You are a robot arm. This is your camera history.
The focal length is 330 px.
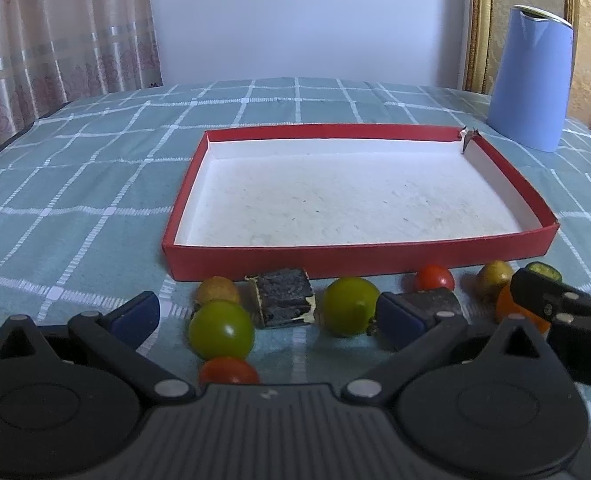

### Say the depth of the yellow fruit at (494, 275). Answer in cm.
18.9

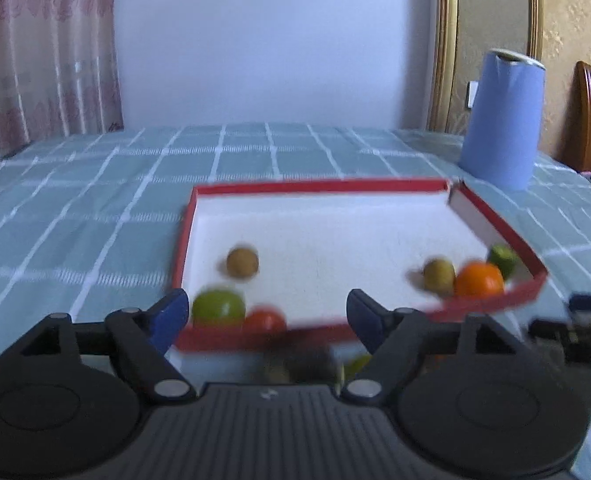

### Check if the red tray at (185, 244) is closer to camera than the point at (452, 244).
yes

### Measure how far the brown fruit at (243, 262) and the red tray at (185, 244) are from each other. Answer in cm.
4.8

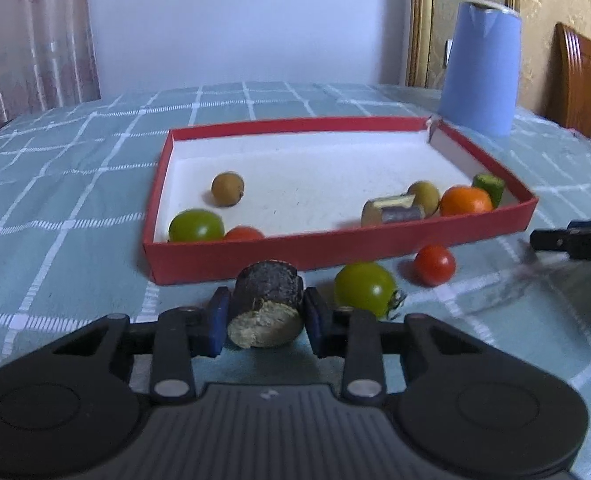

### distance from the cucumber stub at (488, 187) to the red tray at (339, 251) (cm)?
16.3

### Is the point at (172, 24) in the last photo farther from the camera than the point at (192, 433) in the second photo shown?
yes

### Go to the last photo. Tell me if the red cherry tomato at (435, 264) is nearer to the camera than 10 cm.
no

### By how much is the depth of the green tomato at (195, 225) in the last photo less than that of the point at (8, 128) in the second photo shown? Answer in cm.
47.0

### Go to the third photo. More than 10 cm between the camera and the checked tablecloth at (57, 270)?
yes

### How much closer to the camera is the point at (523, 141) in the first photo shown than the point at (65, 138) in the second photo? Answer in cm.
14.4

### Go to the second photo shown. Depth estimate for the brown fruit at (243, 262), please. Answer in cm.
25.3

